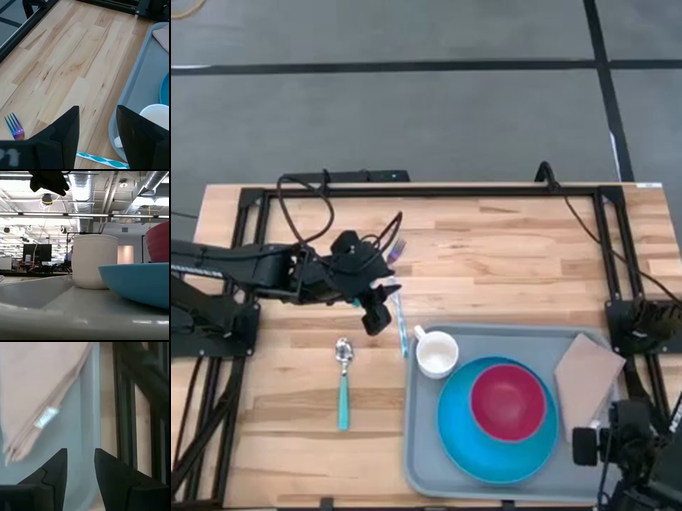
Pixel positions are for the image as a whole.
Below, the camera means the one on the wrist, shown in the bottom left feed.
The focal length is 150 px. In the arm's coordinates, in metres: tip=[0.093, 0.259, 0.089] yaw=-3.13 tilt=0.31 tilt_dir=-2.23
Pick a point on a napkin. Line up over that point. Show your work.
Napkin: at (33, 398)
Where the gripper would land: (60, 432)
Error right in the picture ≈ -0.034 m
Error up in the picture ≈ 0.045 m
Picture right, in the arm's axes = (cos(yaw), sin(yaw)) = (cos(-3.13), sin(-3.13)) = (-1.000, -0.012)
Picture up, in the arm's axes = (-sin(yaw), cos(yaw)) = (0.012, -1.000)
Move = error right * picture right + error up * picture up = -0.034 * (-1.000, -0.012) + 0.045 * (0.012, -1.000) = (0.035, -0.045) m
New position = tip + move = (0.093, 0.259) + (0.035, -0.045) = (0.128, 0.214) m
Distance to move = sqrt(0.035^2 + (-0.045)^2) = 0.057 m
Already lined up (within 0.02 m)? 0.057 >= 0.02, so no
